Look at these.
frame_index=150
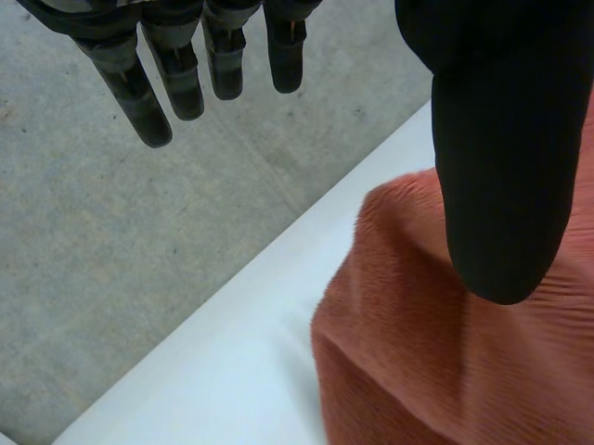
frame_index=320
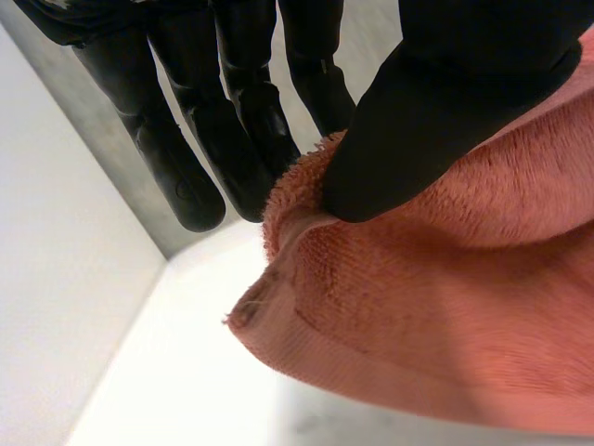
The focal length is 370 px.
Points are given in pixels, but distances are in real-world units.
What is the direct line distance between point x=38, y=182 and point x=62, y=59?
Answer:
27.3 cm.
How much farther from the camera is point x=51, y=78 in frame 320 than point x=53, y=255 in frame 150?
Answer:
11.5 cm.
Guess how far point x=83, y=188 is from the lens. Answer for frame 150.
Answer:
55.5 cm.
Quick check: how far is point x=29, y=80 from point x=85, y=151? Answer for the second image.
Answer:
14.2 cm.
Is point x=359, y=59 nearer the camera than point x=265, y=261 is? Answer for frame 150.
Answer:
No.
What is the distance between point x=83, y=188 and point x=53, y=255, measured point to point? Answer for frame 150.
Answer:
11.1 cm.
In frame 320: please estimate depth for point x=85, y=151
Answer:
68.8 cm.
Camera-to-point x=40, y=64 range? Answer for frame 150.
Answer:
52.3 cm.
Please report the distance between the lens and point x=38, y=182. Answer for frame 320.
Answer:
52.9 cm.
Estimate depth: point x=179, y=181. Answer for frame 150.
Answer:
59.8 cm.
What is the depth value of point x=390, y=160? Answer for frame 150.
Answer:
57.2 cm.
